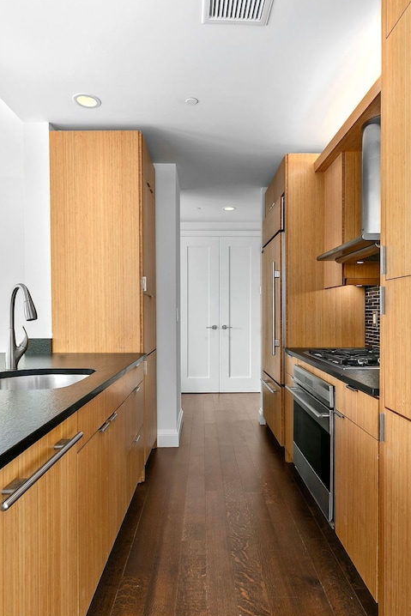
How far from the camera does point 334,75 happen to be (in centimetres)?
259

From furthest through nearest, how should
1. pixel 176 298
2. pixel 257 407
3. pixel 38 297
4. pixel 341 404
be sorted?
pixel 257 407 → pixel 176 298 → pixel 38 297 → pixel 341 404

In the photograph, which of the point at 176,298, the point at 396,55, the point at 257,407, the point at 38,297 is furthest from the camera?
the point at 257,407

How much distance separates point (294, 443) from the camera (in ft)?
10.5

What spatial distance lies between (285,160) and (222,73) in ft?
3.99

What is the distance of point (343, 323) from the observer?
3.54 meters

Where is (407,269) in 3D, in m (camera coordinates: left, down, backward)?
(-0.63, -0.12, -1.43)

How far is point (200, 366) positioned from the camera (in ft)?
22.2

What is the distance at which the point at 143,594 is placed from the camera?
6.09 feet

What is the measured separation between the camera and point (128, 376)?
2.52m

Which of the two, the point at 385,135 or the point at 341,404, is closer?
the point at 385,135

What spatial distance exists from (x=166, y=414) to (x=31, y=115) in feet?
8.21

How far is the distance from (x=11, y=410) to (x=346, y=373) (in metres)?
1.43

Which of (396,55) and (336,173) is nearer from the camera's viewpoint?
(396,55)

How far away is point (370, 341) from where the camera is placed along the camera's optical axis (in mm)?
3400

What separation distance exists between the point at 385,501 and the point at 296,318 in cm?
208

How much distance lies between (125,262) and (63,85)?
3.57ft

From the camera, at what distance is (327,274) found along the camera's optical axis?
3.50 m

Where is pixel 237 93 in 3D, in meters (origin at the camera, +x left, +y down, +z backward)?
(-0.19, -1.27, -2.78)

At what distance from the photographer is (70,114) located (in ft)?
10.0

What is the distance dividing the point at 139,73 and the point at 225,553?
251 centimetres

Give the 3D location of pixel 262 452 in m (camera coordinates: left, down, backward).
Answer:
(-0.47, 1.20, -3.77)
